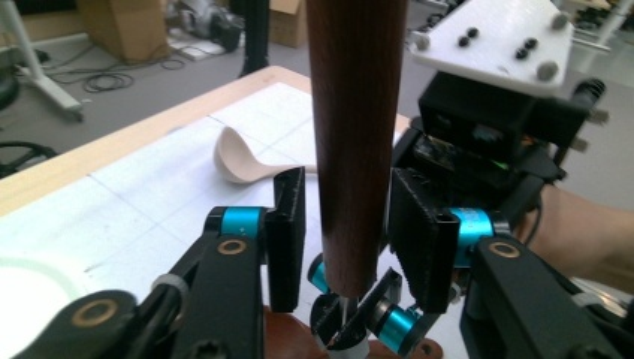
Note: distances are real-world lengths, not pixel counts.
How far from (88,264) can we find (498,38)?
38.2 cm

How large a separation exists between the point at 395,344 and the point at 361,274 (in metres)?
0.037

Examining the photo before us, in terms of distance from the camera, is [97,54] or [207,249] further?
[97,54]

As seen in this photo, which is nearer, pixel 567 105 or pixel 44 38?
pixel 567 105

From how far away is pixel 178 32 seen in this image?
90.49 inches

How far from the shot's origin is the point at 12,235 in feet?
1.088

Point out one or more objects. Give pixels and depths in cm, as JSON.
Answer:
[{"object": "brown handle", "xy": [356, 135], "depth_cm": 7.3}, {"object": "wooden spoon", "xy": [250, 157], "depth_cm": 46.0}]

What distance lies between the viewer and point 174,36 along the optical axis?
225.9cm

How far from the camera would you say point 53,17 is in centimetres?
207.0

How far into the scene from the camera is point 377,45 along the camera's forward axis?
63mm

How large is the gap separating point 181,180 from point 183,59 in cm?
202.7

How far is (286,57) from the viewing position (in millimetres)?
2429

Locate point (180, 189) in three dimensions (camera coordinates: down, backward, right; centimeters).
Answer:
(1.3, -41.4, -17.5)

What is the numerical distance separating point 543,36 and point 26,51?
6.704ft

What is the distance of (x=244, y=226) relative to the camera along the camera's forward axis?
7.8 centimetres

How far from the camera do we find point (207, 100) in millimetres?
610

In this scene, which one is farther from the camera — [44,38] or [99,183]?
[44,38]

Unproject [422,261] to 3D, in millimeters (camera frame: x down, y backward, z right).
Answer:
(19, -77, 25)
